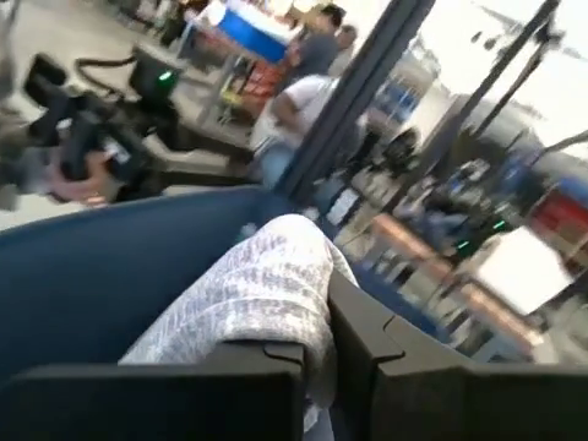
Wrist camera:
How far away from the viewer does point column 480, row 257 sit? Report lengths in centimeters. approx. 170.2 cm
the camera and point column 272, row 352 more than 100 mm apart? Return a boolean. false
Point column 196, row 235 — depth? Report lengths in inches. approx. 15.2 in
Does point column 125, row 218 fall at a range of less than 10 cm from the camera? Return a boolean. false
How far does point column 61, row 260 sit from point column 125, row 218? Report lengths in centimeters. approx. 6.0 cm
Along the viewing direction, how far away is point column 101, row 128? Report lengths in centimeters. approx. 59.0 cm
